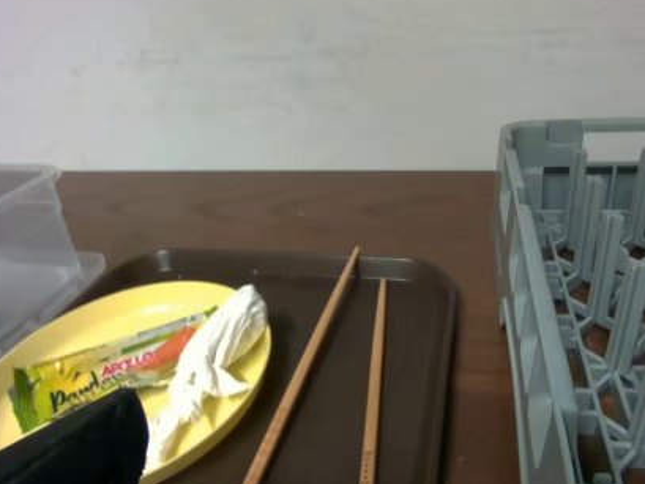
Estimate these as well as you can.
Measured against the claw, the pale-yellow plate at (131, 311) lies left.
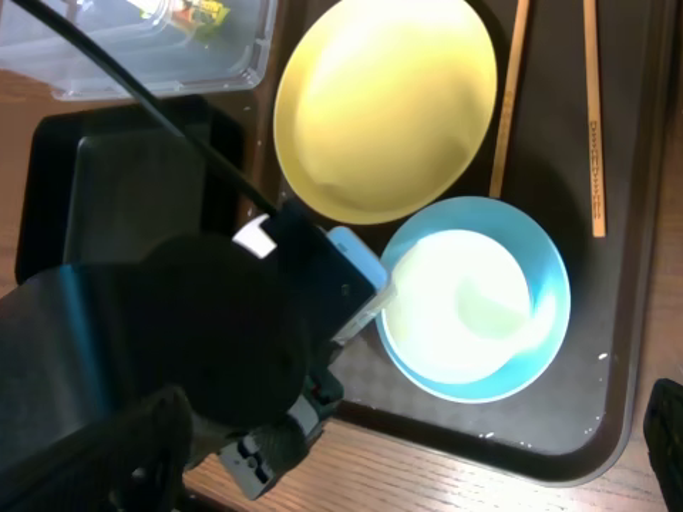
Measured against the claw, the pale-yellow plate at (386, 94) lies left.
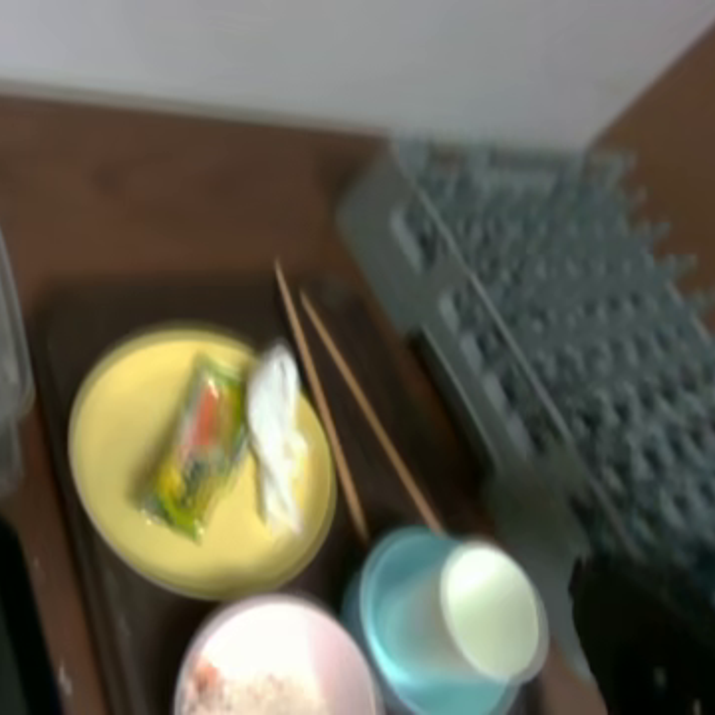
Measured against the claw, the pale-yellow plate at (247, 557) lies left.
